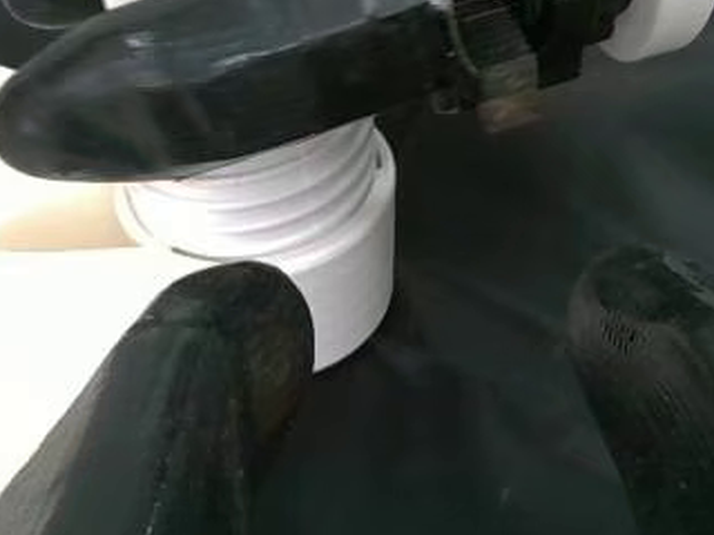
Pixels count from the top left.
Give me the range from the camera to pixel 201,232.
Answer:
0.151 m
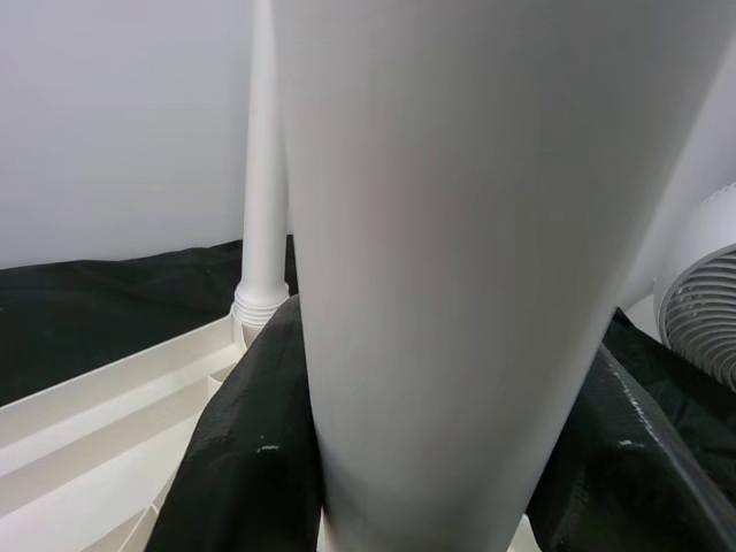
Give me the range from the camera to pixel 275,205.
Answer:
0.340 m
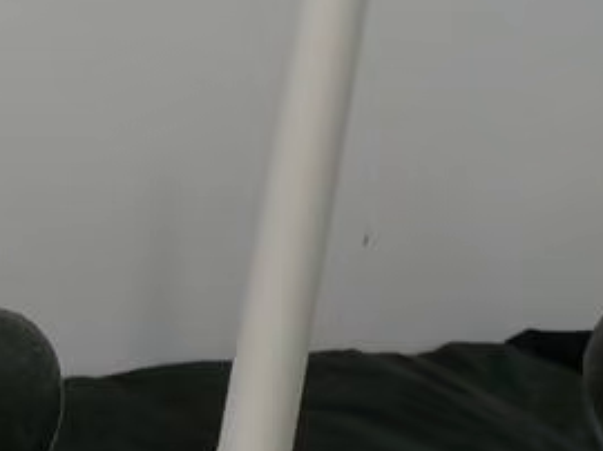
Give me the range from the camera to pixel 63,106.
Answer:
0.543 m
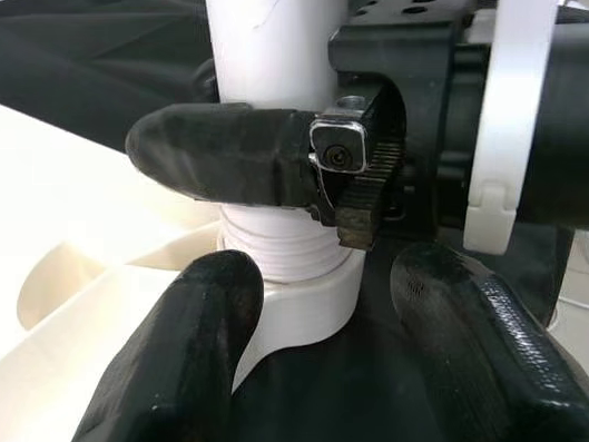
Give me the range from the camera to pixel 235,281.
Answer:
0.089 m
